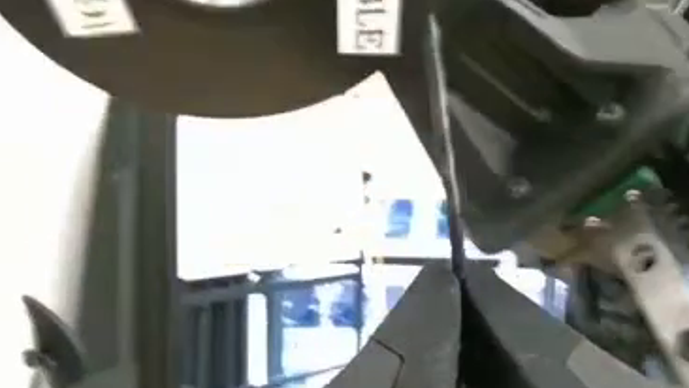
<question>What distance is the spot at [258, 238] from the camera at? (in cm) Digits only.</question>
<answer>290.5</answer>
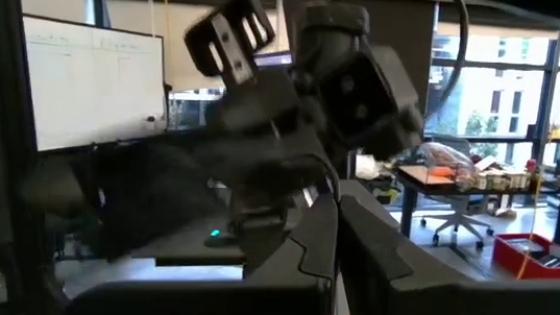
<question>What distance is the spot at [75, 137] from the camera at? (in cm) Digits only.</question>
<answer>251.4</answer>
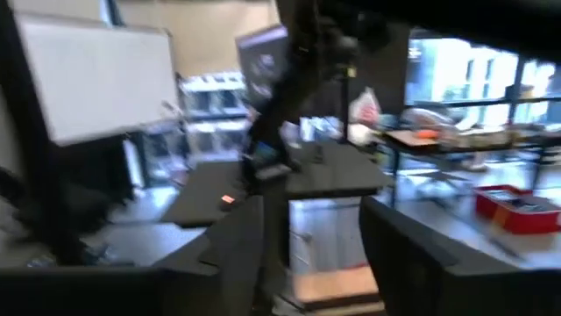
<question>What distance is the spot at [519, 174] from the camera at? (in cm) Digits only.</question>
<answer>324.8</answer>
